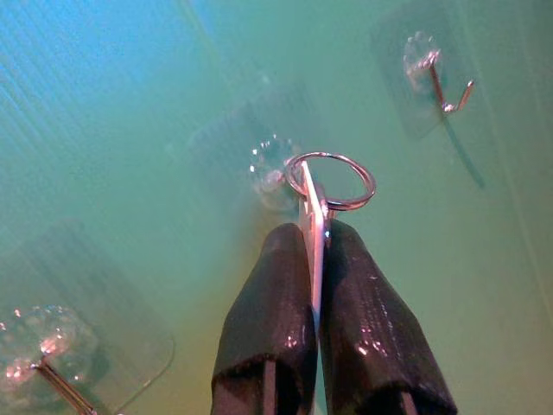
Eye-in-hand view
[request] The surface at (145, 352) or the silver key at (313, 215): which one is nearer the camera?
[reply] the silver key at (313, 215)
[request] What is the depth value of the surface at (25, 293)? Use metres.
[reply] roughly 0.095m
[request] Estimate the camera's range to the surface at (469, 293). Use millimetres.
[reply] roughly 195mm
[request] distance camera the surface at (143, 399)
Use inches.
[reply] roughly 4.4in
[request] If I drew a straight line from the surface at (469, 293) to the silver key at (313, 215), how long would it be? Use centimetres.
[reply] roughly 15.8cm
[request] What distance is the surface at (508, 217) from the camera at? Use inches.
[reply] roughly 8.4in
